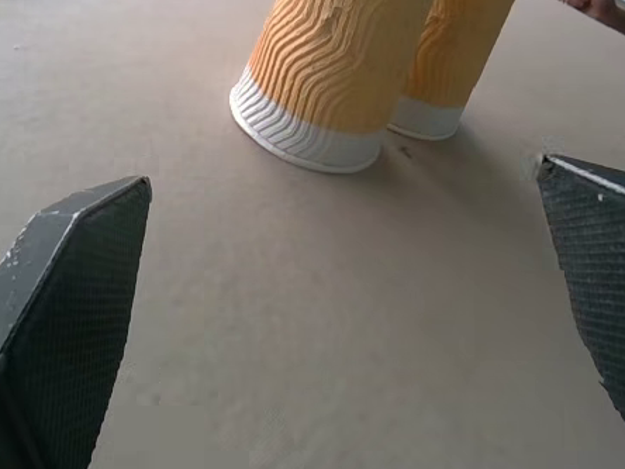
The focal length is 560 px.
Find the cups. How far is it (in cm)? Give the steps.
Position in the image: (330, 44)
Endpoints: (270, 14), (404, 80)
Span in the image = √((404 − 270)² + (80 − 14)²) = 149 px
Real span ≈ 6.0 cm
Distance = focal length × real span / span in the image = 560 × 6.0 / 149 = 22.6 cm
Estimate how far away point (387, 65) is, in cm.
21.3
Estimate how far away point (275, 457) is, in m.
0.126
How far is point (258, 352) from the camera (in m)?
0.147
